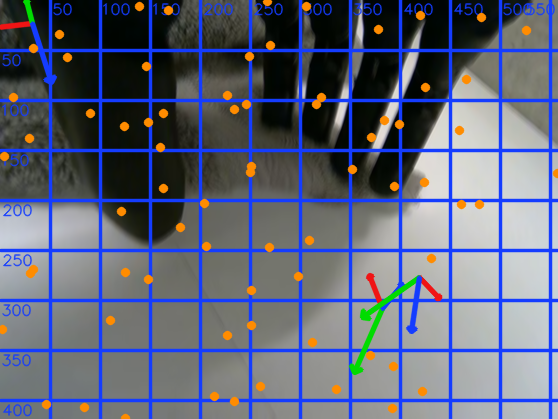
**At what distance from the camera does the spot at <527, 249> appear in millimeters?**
206 mm

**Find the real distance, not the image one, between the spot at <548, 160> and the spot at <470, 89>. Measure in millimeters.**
129 mm

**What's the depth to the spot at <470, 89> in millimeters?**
441 mm

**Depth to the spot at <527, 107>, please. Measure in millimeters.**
472 mm

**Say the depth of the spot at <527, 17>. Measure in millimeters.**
451 mm

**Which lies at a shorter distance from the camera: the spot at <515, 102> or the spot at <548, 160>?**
the spot at <548, 160>

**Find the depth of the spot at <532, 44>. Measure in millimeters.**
453 mm

